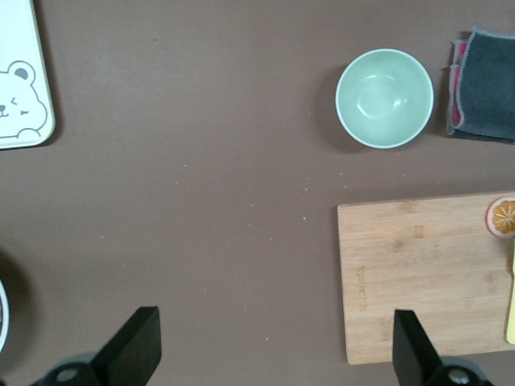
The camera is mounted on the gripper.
How far left or right should I steer the arm to line up with the board near column 437, row 265?
Looks like 19.8 centimetres right.

How far ahead of the fingertips, along the approach axis, is the board near column 437, row 265?
Estimated 37.8 centimetres.

